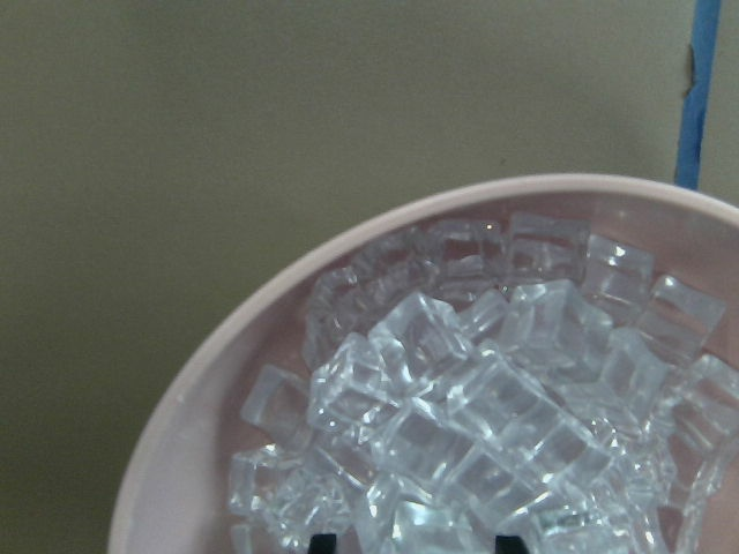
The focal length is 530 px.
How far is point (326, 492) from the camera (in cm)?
16.5
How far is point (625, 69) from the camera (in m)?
0.200
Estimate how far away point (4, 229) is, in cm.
19.2
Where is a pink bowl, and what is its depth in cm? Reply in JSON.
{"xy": [170, 507], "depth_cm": 14.0}
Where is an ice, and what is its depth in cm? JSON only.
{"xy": [275, 404], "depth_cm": 17.8}
